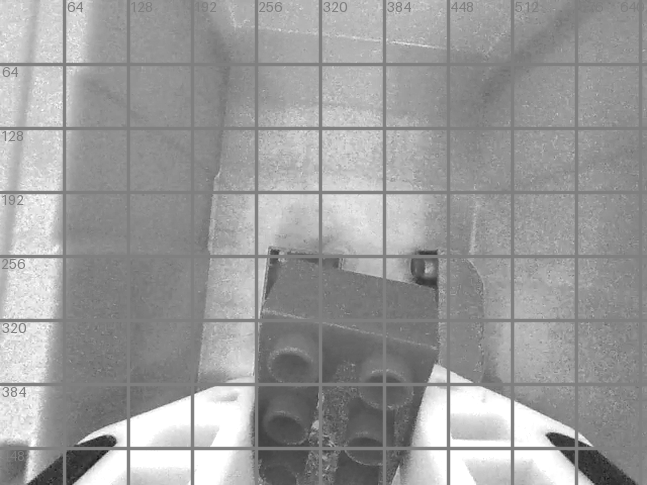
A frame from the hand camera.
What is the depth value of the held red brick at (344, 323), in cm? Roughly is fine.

7

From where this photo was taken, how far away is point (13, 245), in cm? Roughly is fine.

8

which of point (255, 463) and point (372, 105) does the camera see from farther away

point (372, 105)

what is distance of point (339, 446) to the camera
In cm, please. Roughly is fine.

8

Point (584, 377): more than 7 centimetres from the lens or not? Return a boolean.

true

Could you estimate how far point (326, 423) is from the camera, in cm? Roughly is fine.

7

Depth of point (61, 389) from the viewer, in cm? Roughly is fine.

9

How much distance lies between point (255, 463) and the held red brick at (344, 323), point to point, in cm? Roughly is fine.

4

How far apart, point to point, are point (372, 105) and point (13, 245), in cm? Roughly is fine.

16

